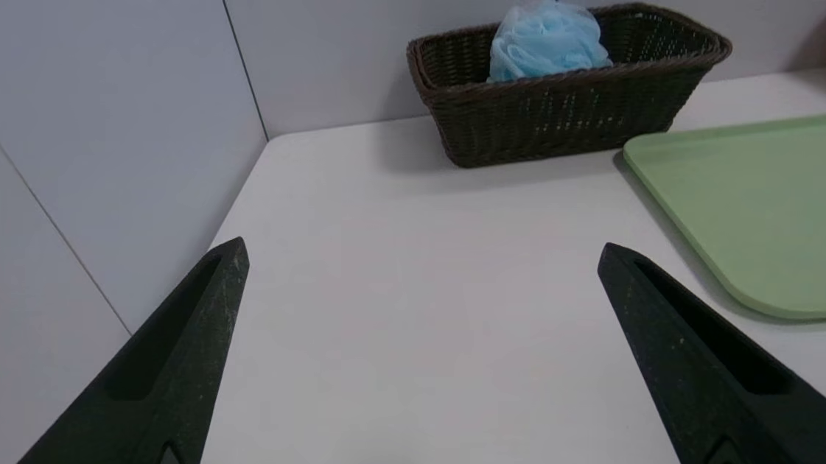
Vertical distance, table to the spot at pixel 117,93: 16.3 cm
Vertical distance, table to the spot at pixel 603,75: 9.6 cm
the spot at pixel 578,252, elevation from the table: 0.0 cm
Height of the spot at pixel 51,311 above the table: 7.8 cm
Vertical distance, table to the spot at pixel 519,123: 5.3 cm
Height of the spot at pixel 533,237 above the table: 0.0 cm
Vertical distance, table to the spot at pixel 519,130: 4.4 cm
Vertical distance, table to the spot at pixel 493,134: 4.3 cm
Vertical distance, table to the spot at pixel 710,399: 17.8 cm
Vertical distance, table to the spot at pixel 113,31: 20.3 cm
